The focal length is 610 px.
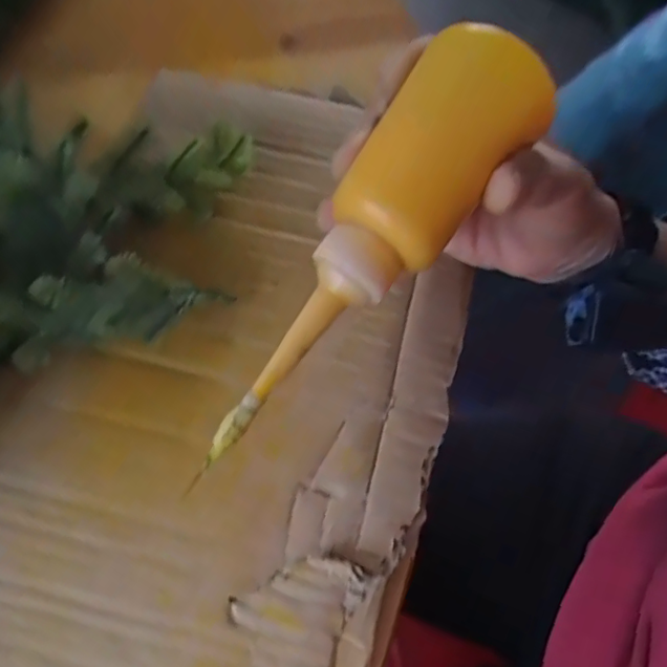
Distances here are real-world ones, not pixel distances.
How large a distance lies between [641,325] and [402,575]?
0.158 meters

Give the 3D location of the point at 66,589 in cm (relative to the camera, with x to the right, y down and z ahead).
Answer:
(-11.4, 10.9, 26.0)

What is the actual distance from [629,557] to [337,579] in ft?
0.709

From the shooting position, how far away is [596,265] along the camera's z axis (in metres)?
0.299

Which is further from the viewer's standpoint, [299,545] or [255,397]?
[299,545]

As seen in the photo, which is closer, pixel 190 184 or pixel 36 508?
pixel 36 508

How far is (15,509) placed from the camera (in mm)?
270

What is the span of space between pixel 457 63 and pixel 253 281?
0.478 feet

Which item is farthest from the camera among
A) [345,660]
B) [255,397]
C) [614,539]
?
[614,539]

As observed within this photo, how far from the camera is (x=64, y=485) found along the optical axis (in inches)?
10.75

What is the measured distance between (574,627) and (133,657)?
0.272 m

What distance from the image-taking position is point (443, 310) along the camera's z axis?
301 mm

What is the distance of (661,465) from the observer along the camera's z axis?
428 millimetres

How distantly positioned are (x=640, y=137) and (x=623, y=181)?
0.441 feet

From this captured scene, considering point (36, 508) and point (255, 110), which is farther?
point (255, 110)

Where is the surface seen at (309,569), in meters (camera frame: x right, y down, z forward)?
(-0.010, 0.101, 0.260)

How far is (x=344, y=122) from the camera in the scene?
325 millimetres

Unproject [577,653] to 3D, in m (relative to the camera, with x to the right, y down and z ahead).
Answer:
(0.147, 0.194, 0.369)

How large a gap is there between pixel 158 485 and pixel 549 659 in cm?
27.9

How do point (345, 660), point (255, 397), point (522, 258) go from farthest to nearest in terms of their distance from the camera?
point (522, 258) > point (345, 660) > point (255, 397)

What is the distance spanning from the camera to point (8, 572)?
0.261m

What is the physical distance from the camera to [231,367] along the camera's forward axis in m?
0.293

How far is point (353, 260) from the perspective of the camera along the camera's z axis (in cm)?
21.2
